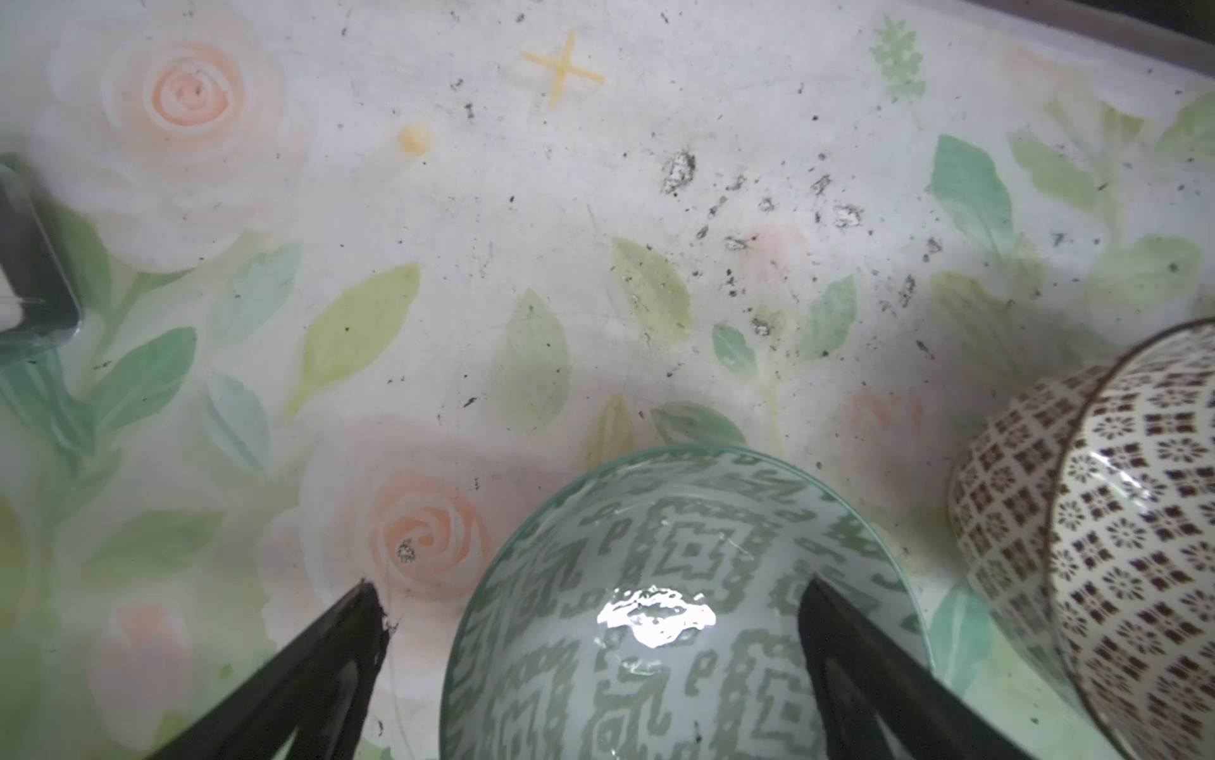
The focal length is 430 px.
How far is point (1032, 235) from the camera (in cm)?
17.6
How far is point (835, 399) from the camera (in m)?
0.165
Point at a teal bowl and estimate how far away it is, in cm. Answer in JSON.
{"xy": [626, 647], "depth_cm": 13.7}
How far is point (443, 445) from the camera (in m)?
0.154
